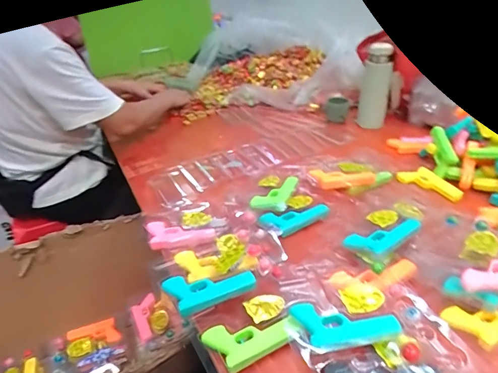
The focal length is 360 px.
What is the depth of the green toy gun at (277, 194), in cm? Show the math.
Opposite edges: (250, 207), (298, 179)
True size ~ 10.4 cm
Size in the image = sqrt((298 - 250)**2 + (207 - 179)**2) = 56 px
Depth = focal length * true size / size in the image = 360 * 10.4 / 56 = 66.9 cm
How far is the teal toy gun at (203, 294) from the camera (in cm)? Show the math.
Opposite edges: (177, 306), (253, 274)
True size ~ 11.3 cm
Size in the image = sqrt((253 - 177)**2 + (306 - 274)**2) = 82 px
Depth = focal length * true size / size in the image = 360 * 11.3 / 82 = 49.6 cm
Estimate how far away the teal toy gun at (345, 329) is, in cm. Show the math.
Opposite edges: (288, 313), (402, 329)
True size ~ 13.6 cm
Size in the image = sqrt((402 - 288)**2 + (329 - 313)**2) = 115 px
Depth = focal length * true size / size in the image = 360 * 13.6 / 115 = 42.6 cm
